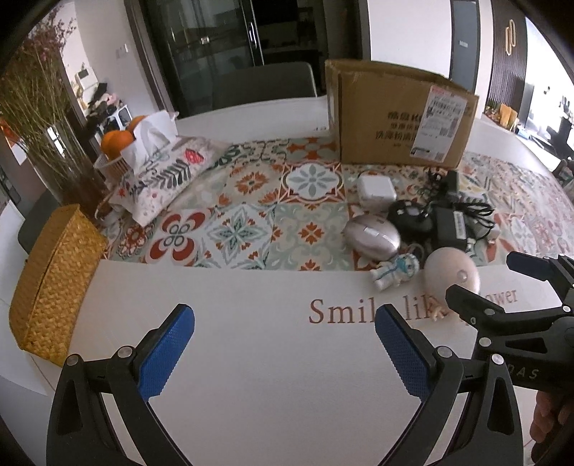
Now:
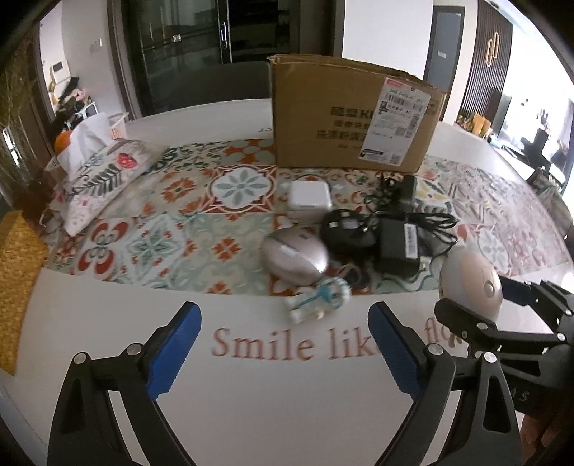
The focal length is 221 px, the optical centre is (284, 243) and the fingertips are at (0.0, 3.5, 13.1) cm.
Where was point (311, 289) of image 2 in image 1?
[389, 263]
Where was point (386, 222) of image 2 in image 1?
[439, 210]
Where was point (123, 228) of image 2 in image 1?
[200, 218]
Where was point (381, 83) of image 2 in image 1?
[427, 91]
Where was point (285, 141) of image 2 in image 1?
[348, 141]
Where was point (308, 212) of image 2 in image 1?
[376, 202]
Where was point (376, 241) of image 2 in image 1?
[433, 226]
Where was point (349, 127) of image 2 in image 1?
[402, 129]
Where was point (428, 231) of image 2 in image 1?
[471, 217]
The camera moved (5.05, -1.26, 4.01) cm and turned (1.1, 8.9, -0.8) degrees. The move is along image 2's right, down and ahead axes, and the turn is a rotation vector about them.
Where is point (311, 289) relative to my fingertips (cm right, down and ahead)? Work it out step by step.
Match in image 1: (389, 263)
Lens distortion: too large to triangulate
Estimated depth ≈ 17.6 cm
Right of the camera = (x - centre x) × depth / focal length = (311 - 284) × 17.6 / 221 = 2.2 cm
Down from the camera = (y - centre y) × depth / focal length = (289 - 243) × 17.6 / 221 = 3.7 cm
From the fingertips = (right, down, depth) - fingertips = (2.2, 3.7, 17.6) - (0.0, 3.5, 13.1) = (2.2, 0.2, 4.5) cm
Is that point where the fingertips would close? no
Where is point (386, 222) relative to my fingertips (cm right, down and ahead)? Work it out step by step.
Match in image 1: (439, 210)
Lens distortion: too large to triangulate
Estimated depth ≈ 20.0 cm
Right of the camera ≈ 10.0 cm
Down from the camera ≈ -2.1 cm
From the fingertips = (right, down, depth) - fingertips = (10.0, -2.1, 20.0) - (0.0, 3.5, 13.1) = (10.0, -5.6, 6.9) cm
Is that point where the fingertips would close? no
